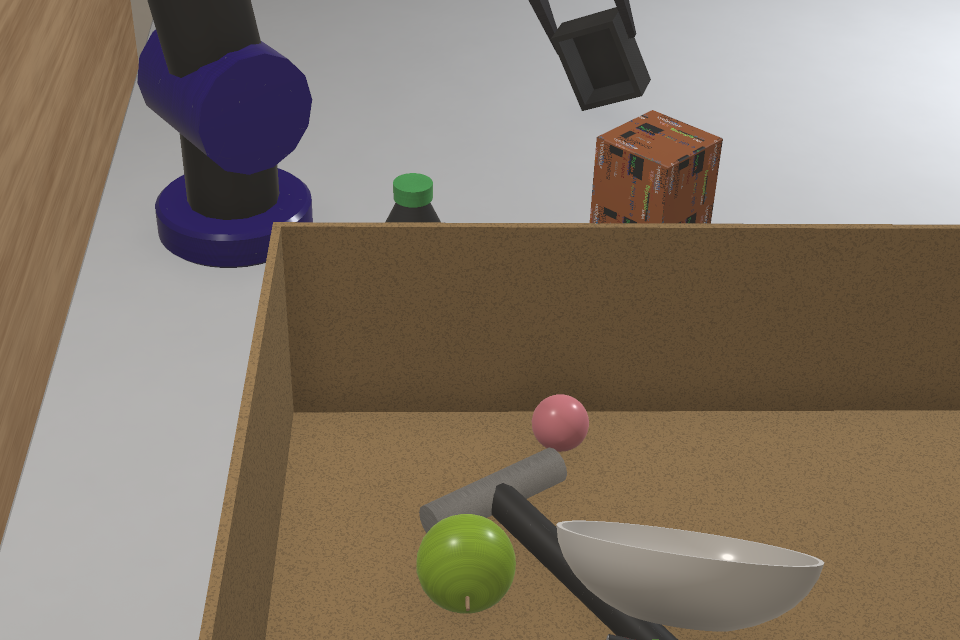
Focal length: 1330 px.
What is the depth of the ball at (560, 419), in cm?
98.0
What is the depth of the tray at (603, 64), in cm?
141.7
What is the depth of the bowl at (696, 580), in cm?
77.0
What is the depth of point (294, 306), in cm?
97.5
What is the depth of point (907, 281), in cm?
98.3
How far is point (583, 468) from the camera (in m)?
0.99
